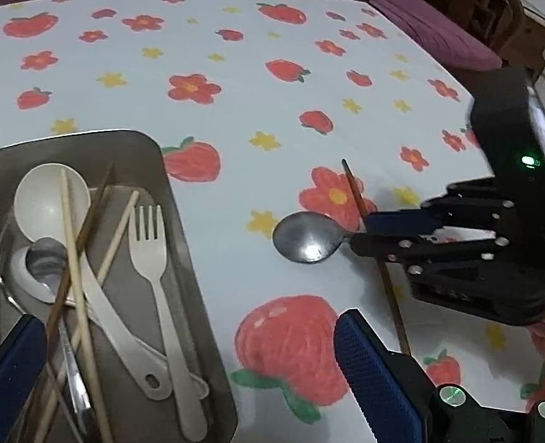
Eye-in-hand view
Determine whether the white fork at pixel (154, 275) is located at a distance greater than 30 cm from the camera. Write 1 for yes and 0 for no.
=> 0
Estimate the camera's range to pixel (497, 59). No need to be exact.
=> 105 cm
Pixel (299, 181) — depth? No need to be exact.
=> 33 cm
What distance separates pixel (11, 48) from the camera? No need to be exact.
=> 36 cm
